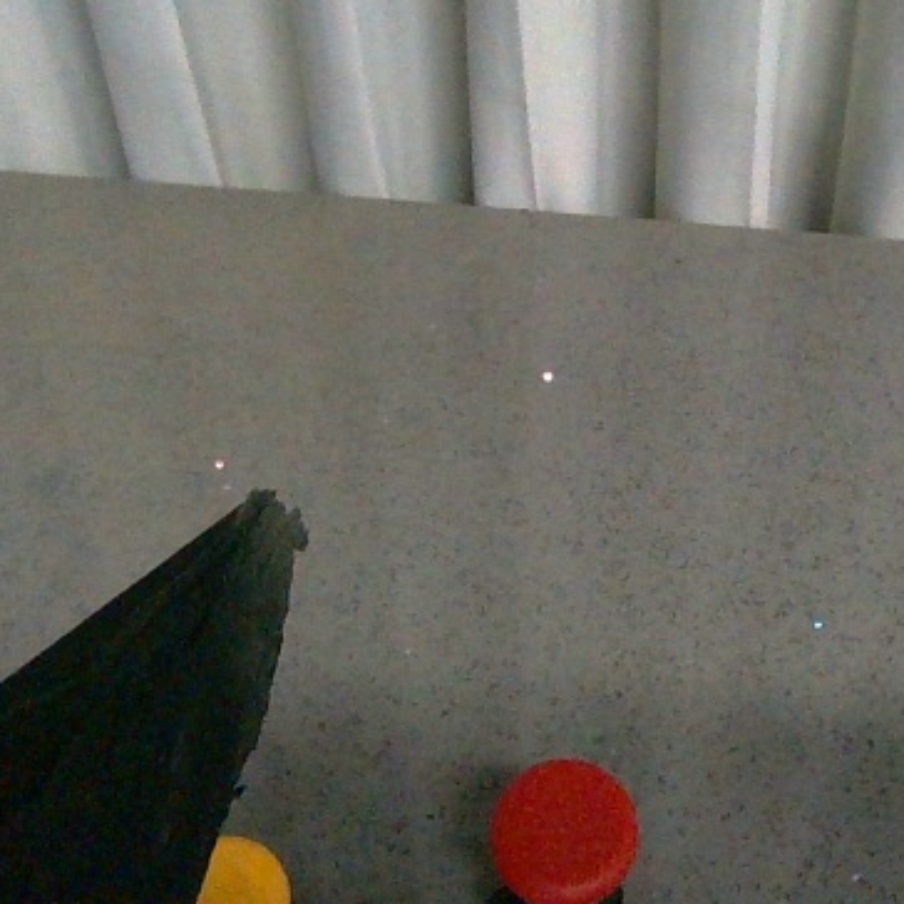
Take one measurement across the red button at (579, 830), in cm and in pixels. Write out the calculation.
Physical size ≈ 3.6 cm
Opposite edges: (490, 830), (639, 830)
Apparent size = 639 − 490 = 149 px
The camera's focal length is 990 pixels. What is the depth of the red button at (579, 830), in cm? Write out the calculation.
Depth = focal length × physical size / apparent size = 990 × 3.6 / 149 = 23.9 cm
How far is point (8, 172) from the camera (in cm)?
79.8
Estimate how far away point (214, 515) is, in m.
0.44
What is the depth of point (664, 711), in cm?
35.5
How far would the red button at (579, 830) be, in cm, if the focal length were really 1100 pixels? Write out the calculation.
Depth = focal length × physical size / apparent size = 1100 × 3.6 / 149 = 26.6 cm
